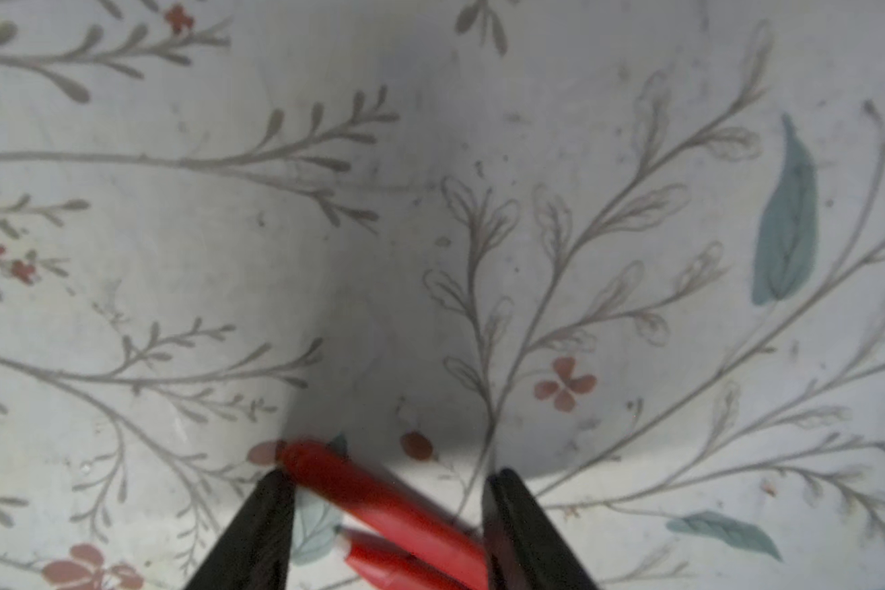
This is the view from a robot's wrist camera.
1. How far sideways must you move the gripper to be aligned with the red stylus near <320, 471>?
0.017 metres left.
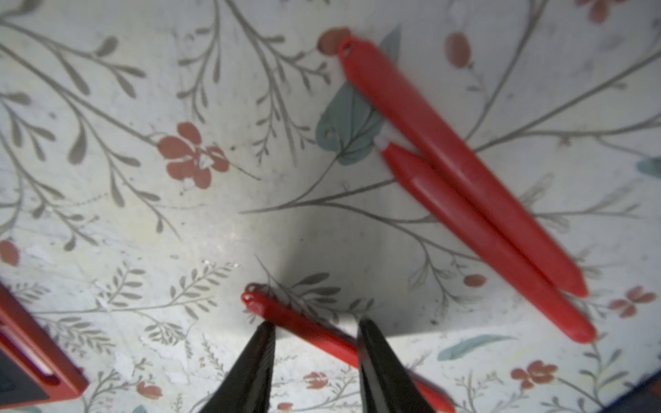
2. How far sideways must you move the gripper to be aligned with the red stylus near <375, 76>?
0.013 metres right.
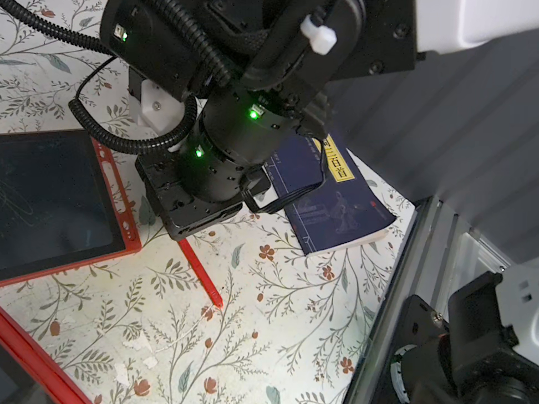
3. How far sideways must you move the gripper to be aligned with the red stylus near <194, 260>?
0.030 metres left.
